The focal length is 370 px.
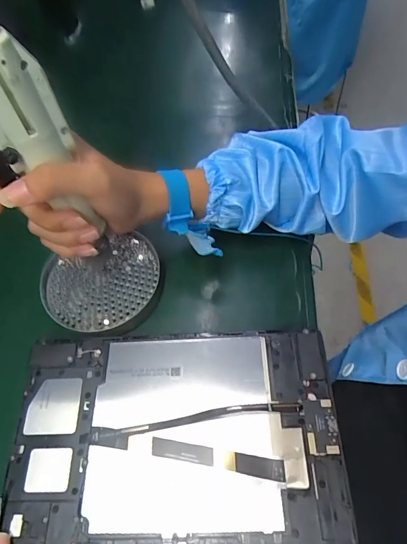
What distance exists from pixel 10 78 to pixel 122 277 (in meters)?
0.201

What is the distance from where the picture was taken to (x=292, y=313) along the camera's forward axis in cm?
34.6

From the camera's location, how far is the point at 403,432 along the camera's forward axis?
0.372m

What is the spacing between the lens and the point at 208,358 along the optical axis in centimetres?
31.0

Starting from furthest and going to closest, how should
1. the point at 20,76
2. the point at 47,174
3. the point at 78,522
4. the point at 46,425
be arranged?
the point at 46,425 → the point at 78,522 → the point at 47,174 → the point at 20,76

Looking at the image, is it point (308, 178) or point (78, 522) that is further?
point (308, 178)

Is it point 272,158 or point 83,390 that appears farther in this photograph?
point 272,158

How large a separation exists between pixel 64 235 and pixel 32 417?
0.145m

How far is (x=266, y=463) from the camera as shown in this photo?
0.860 feet

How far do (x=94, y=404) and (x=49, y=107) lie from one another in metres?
0.213

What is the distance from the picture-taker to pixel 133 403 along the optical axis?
0.956ft

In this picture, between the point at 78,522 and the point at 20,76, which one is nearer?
the point at 20,76

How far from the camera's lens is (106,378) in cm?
30.0

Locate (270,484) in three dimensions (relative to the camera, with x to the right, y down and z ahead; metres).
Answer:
(0.046, 0.146, 0.256)

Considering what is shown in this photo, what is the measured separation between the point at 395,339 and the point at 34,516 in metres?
0.360

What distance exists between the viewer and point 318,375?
28.5cm

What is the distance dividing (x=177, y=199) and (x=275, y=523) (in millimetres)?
247

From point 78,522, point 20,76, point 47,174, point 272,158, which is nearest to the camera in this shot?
point 20,76

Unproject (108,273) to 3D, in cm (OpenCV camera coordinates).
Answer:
(-9.4, 0.1, 36.7)

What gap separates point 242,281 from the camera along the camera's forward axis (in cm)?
37.3

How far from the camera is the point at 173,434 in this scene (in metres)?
0.276

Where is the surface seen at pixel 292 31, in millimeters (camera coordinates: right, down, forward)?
(248, -667, 1035)
